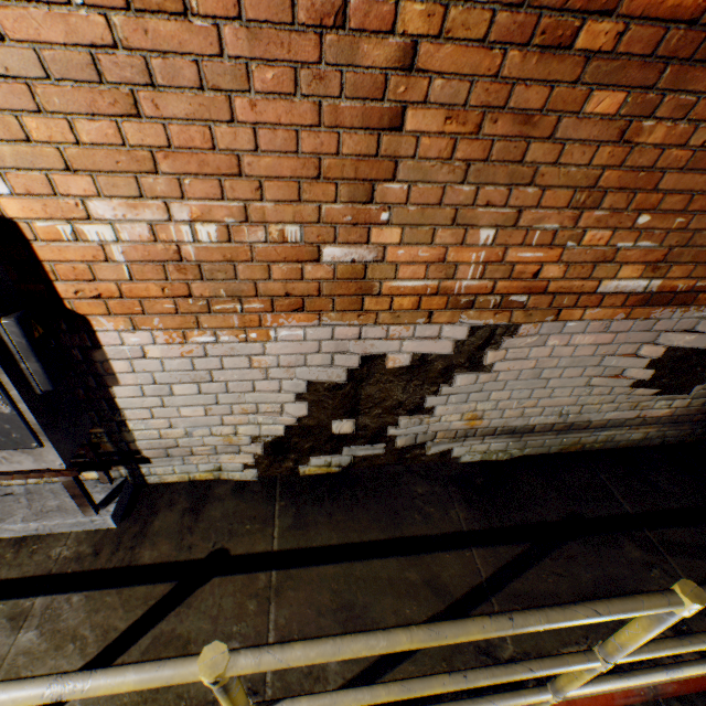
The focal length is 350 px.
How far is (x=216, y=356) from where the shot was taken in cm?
197

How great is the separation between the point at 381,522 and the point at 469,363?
121cm

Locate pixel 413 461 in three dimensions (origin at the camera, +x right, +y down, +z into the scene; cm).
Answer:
(47, 85, 276)

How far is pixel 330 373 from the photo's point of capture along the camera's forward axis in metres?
2.11

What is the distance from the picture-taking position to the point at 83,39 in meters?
1.06

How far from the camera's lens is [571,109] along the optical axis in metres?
1.37

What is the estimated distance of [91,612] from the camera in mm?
1888

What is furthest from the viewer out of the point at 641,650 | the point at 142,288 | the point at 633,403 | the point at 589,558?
the point at 633,403

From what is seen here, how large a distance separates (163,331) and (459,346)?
1.66 metres

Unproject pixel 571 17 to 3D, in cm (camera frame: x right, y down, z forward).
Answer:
(71, -108, 114)

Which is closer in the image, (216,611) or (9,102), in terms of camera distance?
(9,102)

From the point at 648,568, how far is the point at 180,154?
11.1 ft

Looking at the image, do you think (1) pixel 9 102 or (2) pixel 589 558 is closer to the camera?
(1) pixel 9 102

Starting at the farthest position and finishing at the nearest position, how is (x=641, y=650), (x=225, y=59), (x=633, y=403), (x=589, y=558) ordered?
(x=633, y=403) > (x=589, y=558) > (x=641, y=650) > (x=225, y=59)

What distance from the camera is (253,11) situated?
41.5 inches

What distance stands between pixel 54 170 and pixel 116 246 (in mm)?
320

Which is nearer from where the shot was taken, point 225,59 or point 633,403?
point 225,59

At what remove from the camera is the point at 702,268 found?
6.59 ft

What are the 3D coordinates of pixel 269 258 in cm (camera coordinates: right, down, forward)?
(-39, -44, 166)

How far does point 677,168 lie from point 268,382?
89.8 inches

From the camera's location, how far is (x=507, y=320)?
2045 millimetres

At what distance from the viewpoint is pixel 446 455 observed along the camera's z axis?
277 cm

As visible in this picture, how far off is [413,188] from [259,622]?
2.31m
